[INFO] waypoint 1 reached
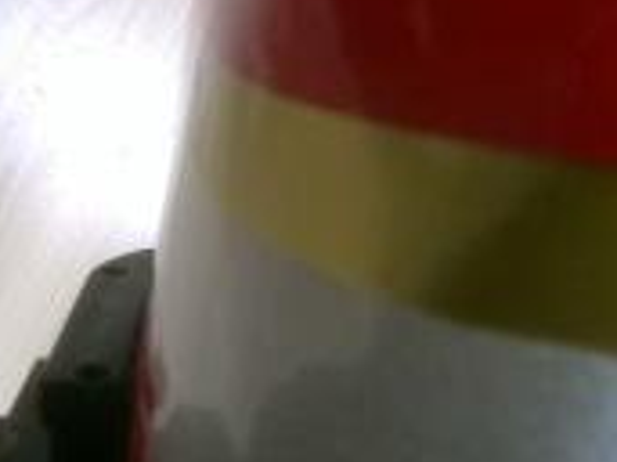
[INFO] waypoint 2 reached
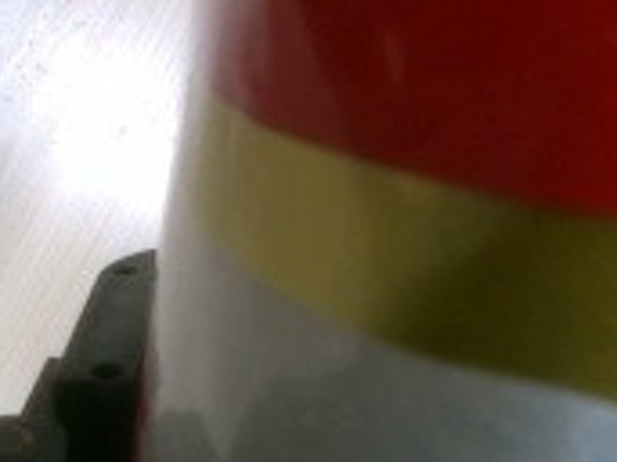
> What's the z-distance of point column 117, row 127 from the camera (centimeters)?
34.1 cm.
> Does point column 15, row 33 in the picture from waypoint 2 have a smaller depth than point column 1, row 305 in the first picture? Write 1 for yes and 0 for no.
1
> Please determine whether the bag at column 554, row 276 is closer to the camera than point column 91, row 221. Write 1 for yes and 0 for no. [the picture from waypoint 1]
1
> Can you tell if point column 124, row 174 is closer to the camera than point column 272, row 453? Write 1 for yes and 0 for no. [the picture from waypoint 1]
0
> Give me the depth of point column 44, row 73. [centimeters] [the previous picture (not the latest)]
27.3 cm.
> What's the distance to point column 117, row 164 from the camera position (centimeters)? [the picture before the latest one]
35.4 cm.
